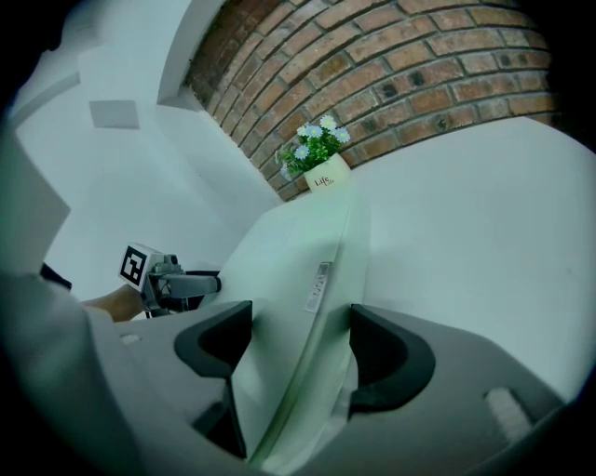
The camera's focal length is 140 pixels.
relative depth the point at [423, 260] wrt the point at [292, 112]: -0.195m
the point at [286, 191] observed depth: 0.558m
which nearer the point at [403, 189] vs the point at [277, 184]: the point at [403, 189]
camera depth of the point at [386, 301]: 0.138m
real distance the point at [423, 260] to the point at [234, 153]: 0.634m
